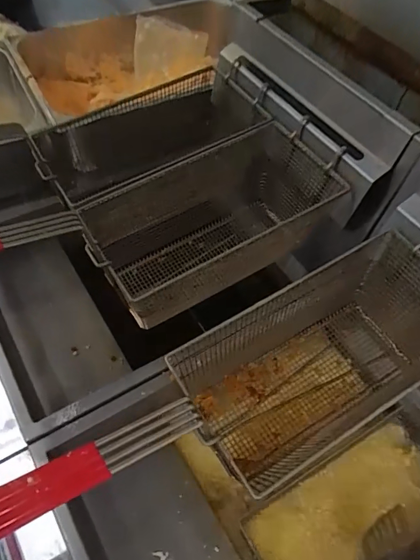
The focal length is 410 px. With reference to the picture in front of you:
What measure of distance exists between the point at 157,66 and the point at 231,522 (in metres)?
0.796

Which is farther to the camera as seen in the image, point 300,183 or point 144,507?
point 300,183

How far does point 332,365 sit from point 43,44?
925 millimetres

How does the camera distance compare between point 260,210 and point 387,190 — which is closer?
point 387,190

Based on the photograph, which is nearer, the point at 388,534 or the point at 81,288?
the point at 388,534

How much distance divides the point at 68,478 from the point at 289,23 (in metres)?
0.763

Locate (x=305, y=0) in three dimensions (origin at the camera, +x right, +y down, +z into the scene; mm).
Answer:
(150, -446, 697)

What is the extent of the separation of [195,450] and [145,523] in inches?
5.15

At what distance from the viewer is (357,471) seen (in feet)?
2.085

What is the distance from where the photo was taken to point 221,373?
574 mm

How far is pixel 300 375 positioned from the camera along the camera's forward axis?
0.582m

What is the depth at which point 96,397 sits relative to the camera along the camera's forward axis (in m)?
0.542

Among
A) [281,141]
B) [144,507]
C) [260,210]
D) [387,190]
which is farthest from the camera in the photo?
[260,210]

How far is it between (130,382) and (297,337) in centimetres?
25.2

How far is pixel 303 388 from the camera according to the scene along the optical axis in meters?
0.574

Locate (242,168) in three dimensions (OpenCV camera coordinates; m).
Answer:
(0.053, -0.191, 0.730)

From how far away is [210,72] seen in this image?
0.725 m

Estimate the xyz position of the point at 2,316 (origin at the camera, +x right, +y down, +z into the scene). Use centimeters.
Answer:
(-35.5, 6.3, 66.8)

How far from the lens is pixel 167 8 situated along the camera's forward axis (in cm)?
100.5

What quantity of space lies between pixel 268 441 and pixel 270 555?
175 mm

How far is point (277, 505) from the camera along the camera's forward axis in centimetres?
60.8

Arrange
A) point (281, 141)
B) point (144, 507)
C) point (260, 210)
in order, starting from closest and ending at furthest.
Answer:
point (144, 507) → point (281, 141) → point (260, 210)

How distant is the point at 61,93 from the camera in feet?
3.090
